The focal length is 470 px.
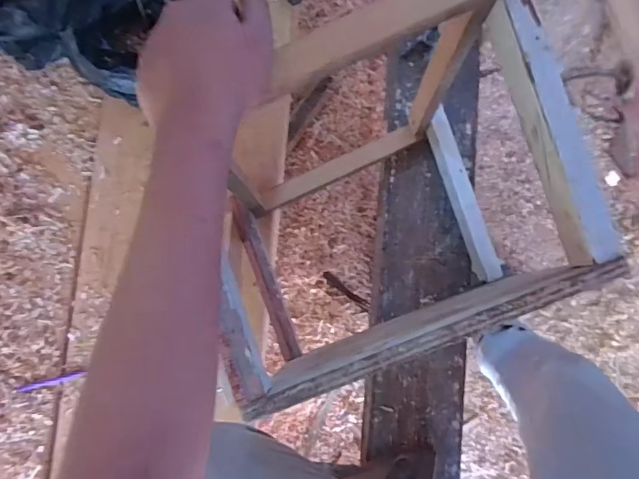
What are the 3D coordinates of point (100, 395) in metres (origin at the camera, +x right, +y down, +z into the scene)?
(-0.121, 0.087, 0.252)

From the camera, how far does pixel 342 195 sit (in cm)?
101.0

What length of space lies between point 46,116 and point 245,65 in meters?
0.513

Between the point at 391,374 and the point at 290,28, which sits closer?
the point at 391,374

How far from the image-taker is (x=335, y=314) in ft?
3.127

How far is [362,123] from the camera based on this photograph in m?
1.100

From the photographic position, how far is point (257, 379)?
36.2 cm

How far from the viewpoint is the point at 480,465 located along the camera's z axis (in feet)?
3.717

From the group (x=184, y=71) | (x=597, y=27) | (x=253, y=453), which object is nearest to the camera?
(x=184, y=71)

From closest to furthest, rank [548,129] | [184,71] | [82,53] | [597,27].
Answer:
[184,71]
[548,129]
[82,53]
[597,27]

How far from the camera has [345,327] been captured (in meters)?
0.955

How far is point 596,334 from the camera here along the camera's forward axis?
1149 mm

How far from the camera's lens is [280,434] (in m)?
0.972

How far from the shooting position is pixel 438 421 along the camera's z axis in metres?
0.635

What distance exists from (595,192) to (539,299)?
0.092 metres

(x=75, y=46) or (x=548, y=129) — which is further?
(x=75, y=46)

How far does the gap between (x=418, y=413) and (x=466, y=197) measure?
0.303 metres

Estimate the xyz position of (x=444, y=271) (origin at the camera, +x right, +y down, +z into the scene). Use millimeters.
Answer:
(177, 47, 671)

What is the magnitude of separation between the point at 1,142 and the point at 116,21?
24.7 centimetres

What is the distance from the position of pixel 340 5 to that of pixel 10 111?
0.764 m

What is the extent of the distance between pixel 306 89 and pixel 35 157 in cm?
53.9

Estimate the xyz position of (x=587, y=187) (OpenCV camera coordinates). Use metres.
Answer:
(0.202, -0.038, 0.363)

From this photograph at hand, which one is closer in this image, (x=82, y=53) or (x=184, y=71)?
(x=184, y=71)
